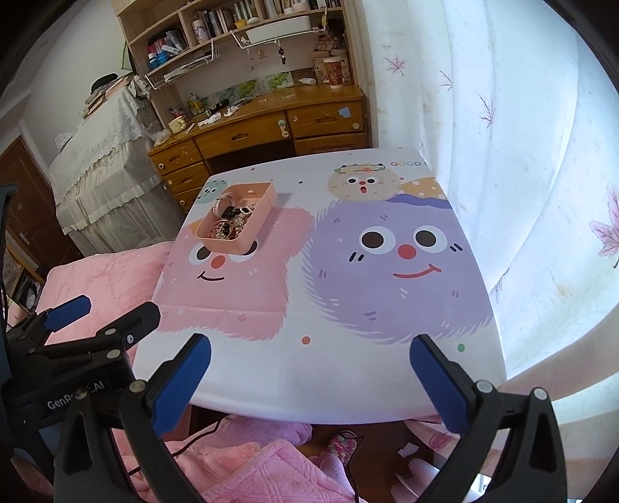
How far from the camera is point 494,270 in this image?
0.288m

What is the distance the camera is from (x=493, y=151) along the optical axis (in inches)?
8.77

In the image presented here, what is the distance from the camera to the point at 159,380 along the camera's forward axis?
68 mm

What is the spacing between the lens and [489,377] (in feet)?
0.776

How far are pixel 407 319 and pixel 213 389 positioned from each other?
31.5 centimetres

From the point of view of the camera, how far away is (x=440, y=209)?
1.409ft

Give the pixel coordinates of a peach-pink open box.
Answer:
[263,195]

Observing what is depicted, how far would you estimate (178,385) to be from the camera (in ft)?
0.245

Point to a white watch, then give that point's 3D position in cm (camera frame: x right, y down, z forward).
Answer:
(221, 204), at (-21.1, -14.6, 51.9)

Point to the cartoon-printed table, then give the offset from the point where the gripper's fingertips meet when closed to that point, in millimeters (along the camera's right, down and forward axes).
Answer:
(348,371), offset (50, 106, 168)

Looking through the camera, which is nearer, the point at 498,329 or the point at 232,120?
the point at 498,329

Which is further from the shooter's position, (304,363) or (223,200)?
(223,200)

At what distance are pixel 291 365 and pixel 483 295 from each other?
324 millimetres

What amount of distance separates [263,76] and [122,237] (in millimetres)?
1526

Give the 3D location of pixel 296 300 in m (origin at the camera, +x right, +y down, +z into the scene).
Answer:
(-0.023, 0.054, 0.377)

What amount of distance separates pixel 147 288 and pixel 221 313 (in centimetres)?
47.2

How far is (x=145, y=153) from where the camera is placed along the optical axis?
106.0 cm

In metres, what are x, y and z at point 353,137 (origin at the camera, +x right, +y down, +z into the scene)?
(0.195, -0.588, 0.957)

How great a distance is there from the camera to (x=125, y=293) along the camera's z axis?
65.3 centimetres

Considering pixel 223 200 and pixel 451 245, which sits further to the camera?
pixel 223 200
